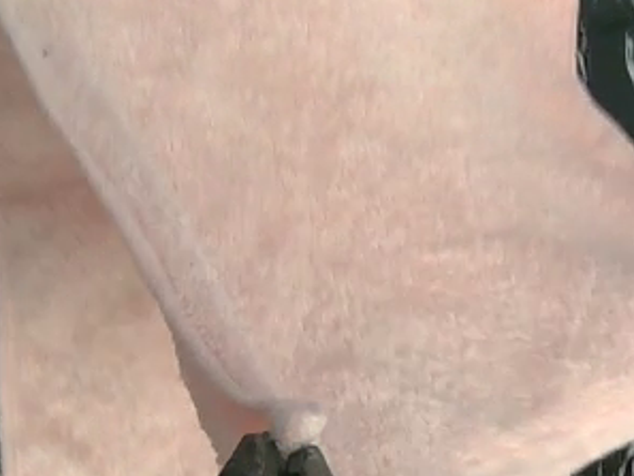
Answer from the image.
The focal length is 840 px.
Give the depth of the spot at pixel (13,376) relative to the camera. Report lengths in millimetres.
~248 mm.
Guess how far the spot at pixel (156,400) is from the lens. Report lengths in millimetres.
~279 mm.
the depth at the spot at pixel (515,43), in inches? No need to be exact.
~15 in.
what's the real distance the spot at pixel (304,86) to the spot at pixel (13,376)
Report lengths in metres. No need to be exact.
~0.14 m.
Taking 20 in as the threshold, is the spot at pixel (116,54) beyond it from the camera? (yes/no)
No.
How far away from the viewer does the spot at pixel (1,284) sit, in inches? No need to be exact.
~10 in.
